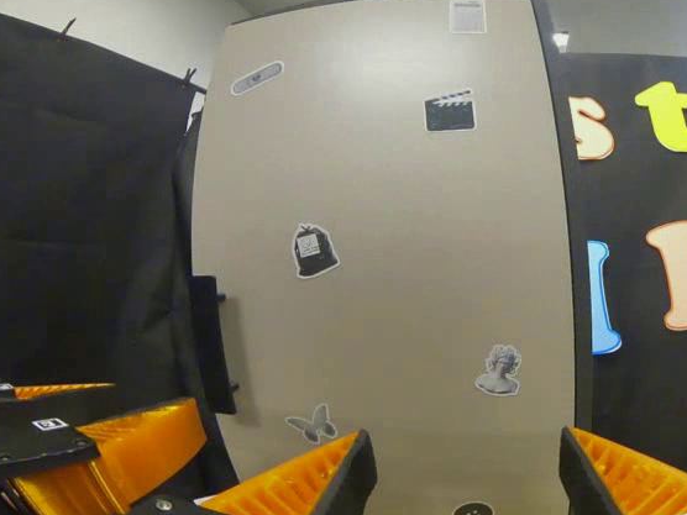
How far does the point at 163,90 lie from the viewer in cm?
111.2

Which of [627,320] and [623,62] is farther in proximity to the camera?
[623,62]

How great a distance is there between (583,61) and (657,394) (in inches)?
41.78

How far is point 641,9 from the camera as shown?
115.1cm

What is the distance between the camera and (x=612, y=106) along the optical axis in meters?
0.804

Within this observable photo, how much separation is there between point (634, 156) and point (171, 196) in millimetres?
1241

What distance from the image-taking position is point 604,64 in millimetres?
843

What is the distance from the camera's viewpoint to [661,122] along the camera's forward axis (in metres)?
0.734

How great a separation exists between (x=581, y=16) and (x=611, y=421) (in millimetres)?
2052

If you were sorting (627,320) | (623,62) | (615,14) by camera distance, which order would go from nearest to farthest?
(627,320) → (623,62) → (615,14)

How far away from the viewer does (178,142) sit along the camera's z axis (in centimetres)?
113.8

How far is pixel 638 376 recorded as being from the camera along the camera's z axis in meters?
0.630

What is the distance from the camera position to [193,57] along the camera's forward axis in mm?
1285

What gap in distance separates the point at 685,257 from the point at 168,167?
1388mm

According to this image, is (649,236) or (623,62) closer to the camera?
(649,236)

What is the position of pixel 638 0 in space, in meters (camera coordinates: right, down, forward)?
(1.251, -1.449, 1.112)

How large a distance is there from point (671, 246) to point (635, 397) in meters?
0.402

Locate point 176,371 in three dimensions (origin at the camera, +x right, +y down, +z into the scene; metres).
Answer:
(-0.416, 0.292, 0.855)

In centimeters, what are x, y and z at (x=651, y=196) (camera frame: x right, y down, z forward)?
(70.1, -16.8, 70.6)

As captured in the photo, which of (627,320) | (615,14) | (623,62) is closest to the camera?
(627,320)

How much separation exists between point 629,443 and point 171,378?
104.4 cm

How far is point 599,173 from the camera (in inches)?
30.43
